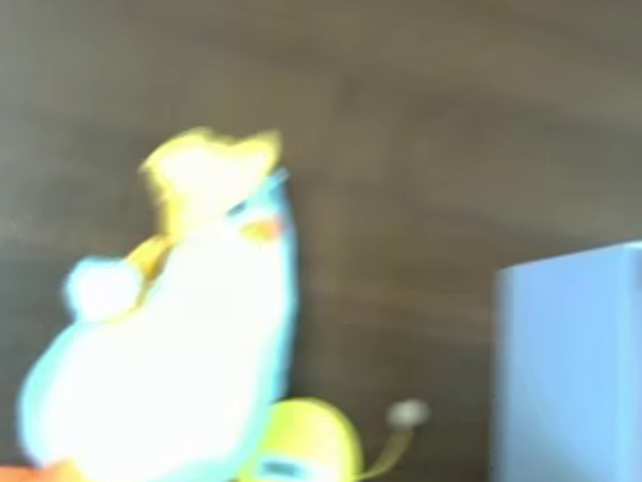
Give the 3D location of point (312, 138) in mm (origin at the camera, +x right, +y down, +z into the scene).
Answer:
(-3, -43, 321)

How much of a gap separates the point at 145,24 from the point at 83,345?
14.7 cm

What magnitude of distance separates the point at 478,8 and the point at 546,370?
0.575ft

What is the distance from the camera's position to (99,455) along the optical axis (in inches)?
8.46

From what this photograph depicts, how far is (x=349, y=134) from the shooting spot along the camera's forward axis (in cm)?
32.6

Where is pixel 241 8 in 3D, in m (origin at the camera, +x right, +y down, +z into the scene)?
(-0.033, -0.099, 0.322)

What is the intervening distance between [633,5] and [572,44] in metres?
0.048

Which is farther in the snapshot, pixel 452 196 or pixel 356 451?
pixel 452 196

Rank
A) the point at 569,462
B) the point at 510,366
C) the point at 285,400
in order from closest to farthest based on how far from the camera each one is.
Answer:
the point at 569,462 → the point at 285,400 → the point at 510,366

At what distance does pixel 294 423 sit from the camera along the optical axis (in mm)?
290

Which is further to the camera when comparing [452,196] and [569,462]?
[452,196]

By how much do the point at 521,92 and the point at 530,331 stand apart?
118 mm

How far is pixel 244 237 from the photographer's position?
0.852 ft

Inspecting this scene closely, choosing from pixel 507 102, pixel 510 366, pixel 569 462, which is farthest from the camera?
pixel 507 102

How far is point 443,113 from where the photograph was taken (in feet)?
1.117

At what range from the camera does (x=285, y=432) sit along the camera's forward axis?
0.945ft

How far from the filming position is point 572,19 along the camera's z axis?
0.368 m

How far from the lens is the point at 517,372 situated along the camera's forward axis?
0.317 metres

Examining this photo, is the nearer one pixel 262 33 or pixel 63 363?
pixel 63 363

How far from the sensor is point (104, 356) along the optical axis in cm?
22.2

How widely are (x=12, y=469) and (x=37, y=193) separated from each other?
0.331 ft

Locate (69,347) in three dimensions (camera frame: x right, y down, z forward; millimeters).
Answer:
(-74, 32, 225)

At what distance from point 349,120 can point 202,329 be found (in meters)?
0.131
